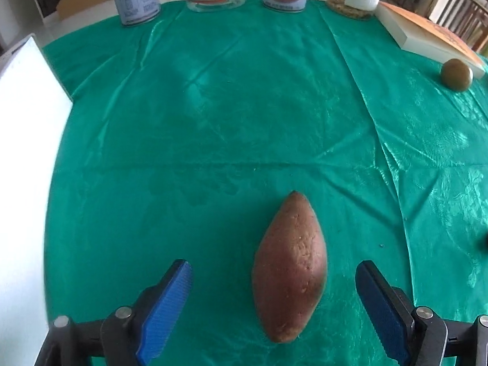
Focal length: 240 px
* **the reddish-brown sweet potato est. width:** 0.04 m
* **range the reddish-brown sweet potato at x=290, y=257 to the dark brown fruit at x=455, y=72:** 0.32 m
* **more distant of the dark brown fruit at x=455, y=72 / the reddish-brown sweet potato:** The dark brown fruit
